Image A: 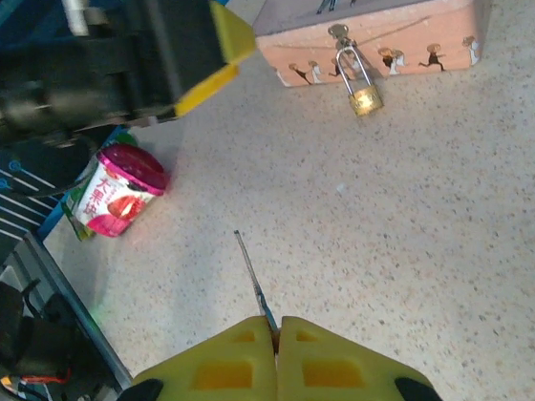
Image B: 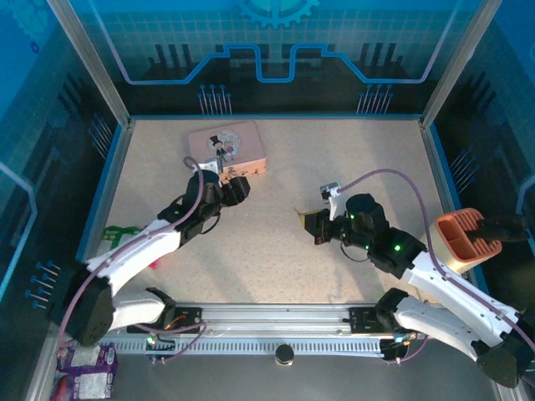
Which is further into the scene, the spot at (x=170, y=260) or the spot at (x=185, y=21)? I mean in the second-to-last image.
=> the spot at (x=170, y=260)
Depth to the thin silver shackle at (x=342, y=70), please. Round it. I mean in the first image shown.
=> 41 cm
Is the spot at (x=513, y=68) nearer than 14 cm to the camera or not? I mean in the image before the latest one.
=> no
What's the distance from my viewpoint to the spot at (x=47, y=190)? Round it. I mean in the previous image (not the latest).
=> 69 cm
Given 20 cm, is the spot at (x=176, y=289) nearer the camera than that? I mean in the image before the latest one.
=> no
